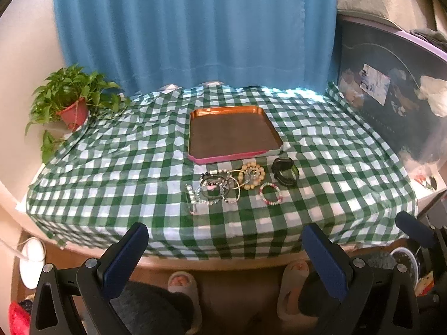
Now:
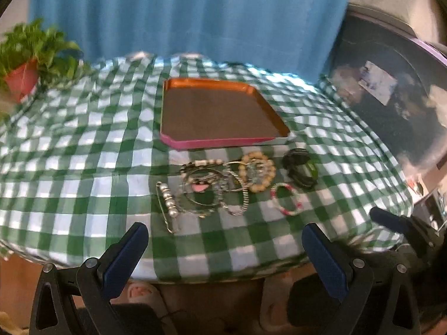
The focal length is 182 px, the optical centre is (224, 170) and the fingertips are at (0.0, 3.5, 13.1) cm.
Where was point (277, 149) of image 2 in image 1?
[269, 159]
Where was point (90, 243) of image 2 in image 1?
[143, 220]
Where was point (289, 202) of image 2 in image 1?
[274, 196]
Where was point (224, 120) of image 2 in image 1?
[234, 140]
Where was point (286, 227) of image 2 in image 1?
[266, 212]
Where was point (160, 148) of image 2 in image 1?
[188, 164]
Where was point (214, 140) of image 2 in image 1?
[223, 156]
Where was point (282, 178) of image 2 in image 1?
[270, 180]
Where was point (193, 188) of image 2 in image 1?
[207, 187]
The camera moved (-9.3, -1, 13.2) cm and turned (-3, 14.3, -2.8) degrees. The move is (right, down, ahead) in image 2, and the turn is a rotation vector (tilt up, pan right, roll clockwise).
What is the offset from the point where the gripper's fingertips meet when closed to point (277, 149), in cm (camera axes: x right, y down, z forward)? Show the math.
Match in image 1: (269, 159)
Lens distortion: small
Without the rotation = (269, 159) rotated by (3, -14.3, 2.8) degrees = (223, 151)
Shift in x = 223 - 277 = -54 px
Pixels from centre = 223 - 224 = -1 px
Depth = (focal length * move right - pixels from centre * move ahead) / shift = (182 * (-9.3) - (-1) * 13.2) / (-54) = (-1692.6 - (-13.2)) / (-54) = -1679.4 / (-54) = 31.1 cm
Right of the camera ≈ 9.3 cm
Down from the camera ≈ -3.6 cm
Offset = (right, down, depth) - fingertips = (9.3, -3.6, 31.1) - (0.0, 3.5, 13.1) = (9.3, -7.1, 18.0) cm
Is that point where the fingertips would close? no
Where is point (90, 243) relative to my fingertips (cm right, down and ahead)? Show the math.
Match in image 1: (143, 220)
Lens distortion: too large to triangulate
Depth by eye ≈ 16.0 cm
Right of the camera ≈ -15.9 cm
Down from the camera ≈ 8.8 cm
Offset = (right, down, depth) - fingertips = (-15.9, 8.8, 16.0) - (0.0, 3.5, 13.1) = (-15.9, 5.3, 2.9) cm
Is that point where the fingertips would close? no
